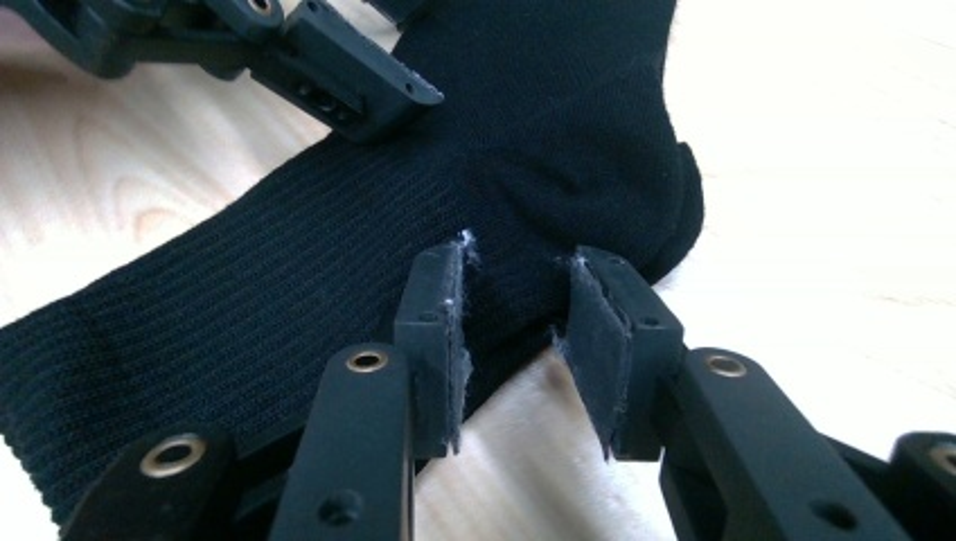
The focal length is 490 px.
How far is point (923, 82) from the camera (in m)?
0.146
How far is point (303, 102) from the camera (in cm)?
11.2
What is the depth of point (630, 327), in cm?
7.0
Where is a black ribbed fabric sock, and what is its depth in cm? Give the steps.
Location: (546, 163)
Edges: (45, 497), (662, 61)
Apparent size = √((662 - 45)² + (497 - 61)²) = 756 px
Real size ≈ 17.4 cm
Depth = focal length · real size / apparent size = 490 · 17.4 / 756 = 11.3 cm
